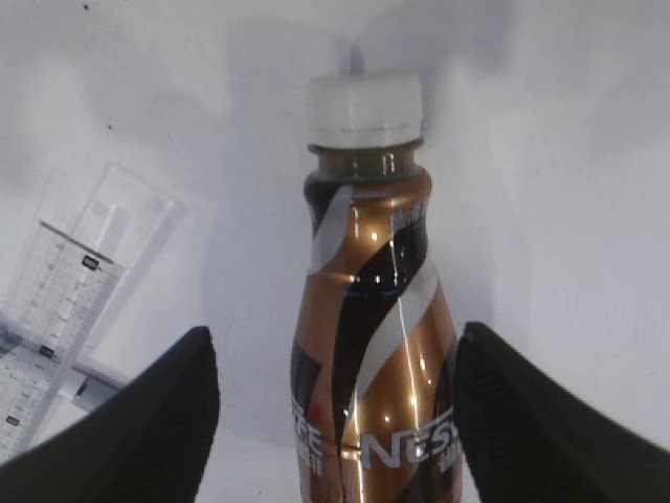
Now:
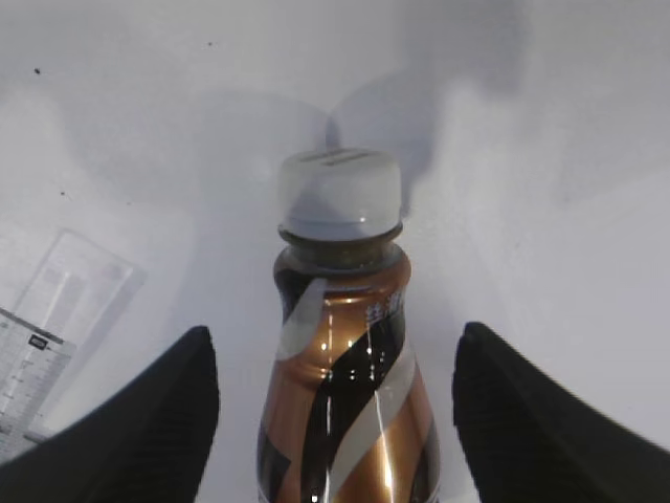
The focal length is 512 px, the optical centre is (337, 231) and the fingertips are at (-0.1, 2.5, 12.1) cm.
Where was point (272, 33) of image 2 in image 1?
out of view
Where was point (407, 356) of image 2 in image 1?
[429, 269]
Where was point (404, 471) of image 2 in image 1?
[425, 380]
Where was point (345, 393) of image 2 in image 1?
[371, 298]
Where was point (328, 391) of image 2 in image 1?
[355, 295]
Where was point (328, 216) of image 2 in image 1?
[353, 123]
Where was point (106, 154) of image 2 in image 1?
[146, 87]
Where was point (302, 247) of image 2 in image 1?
[330, 159]
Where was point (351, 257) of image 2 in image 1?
[375, 165]
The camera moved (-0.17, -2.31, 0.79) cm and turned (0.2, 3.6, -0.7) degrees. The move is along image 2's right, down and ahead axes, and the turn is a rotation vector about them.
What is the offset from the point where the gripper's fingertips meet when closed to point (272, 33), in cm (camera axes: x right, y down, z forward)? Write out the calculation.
Match in image 1: out of view, so can't triangulate
Depth by eye: about 14.0 cm
Right of the camera = (x - centre x) * depth / focal length = (272 - 337) * 14.0 / 512 = -1.8 cm
Down from the camera = (y - centre y) * depth / focal length = (33 - 231) * 14.0 / 512 = -5.4 cm
Offset = (right, down, depth) - fingertips = (-1.8, -5.4, 14.0) - (-0.1, 2.5, 12.1) = (-1.7, -7.9, 1.9) cm
Is that point where the fingertips would close? no
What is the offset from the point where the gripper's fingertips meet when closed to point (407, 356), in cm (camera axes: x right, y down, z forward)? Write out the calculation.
Match in image 1: (429, 269)
Lens distortion: small
Corrected for the turn = (429, 269) rotated by (-0.2, -3.6, 0.7) degrees = (396, 271)
Parallax in y = 271 - 356 = -85 px
Pixels from centre = 271 - 231 = 40 px
Depth = (focal length * move down - pixels from centre * move ahead) / parallax = (512 * (-2.31) - 40 * 0.79) / (-85) = (-1182.72 - 31.6) / (-85) = -1214.32 / (-85) = 14.3 cm
Right of the camera = (x - centre x) * depth / focal length = (407 - 337) * 14.3 / 512 = 2.0 cm
Down from the camera = (y - centre y) * depth / focal length = (356 - 231) * 14.3 / 512 = 3.5 cm
Offset = (right, down, depth) - fingertips = (2.0, 3.5, 14.3) - (-0.1, 2.5, 12.1) = (2.1, 1.0, 2.2) cm
Is that point where the fingertips would close? maybe
